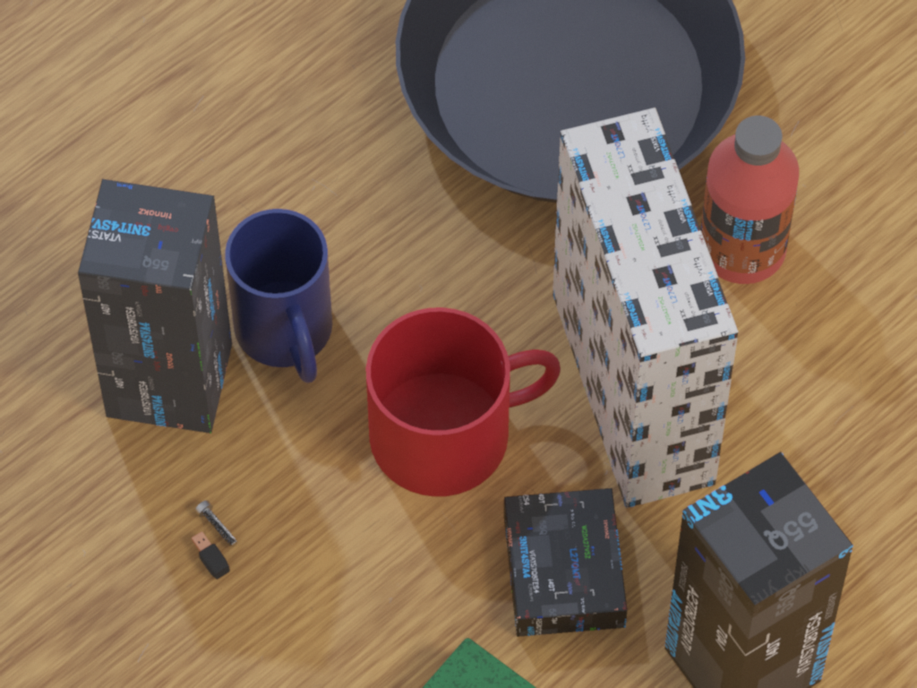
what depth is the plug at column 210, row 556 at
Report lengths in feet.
7.3 ft.

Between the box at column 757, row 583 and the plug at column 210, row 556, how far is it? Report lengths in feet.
1.3 ft.

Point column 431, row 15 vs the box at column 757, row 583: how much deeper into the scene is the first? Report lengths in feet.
1.3 ft.

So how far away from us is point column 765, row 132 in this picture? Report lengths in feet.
7.3 ft.

